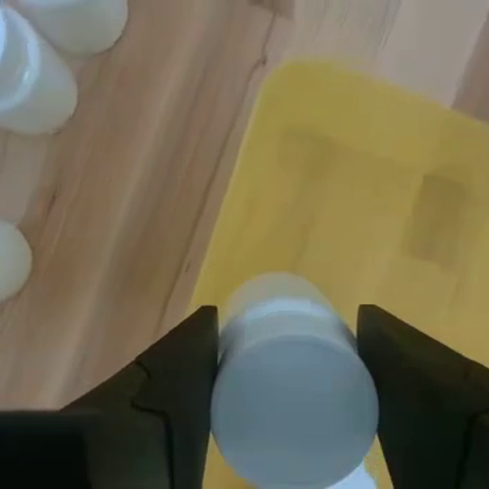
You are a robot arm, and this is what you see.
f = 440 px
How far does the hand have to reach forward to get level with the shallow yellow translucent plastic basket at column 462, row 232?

The shallow yellow translucent plastic basket is 0.121 m ahead.

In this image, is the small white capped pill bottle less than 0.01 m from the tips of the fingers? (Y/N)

N

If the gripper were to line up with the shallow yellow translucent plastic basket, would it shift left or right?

Right, no doubt.

